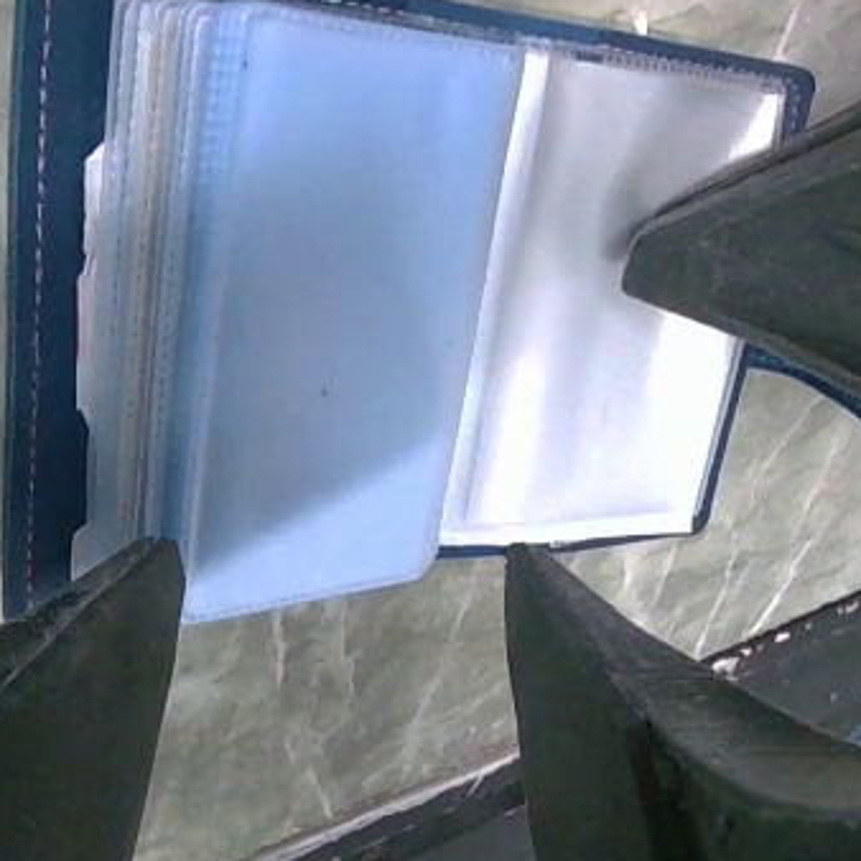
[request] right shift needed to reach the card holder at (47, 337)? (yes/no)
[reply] no
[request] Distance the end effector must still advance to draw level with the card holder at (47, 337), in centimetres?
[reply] 3
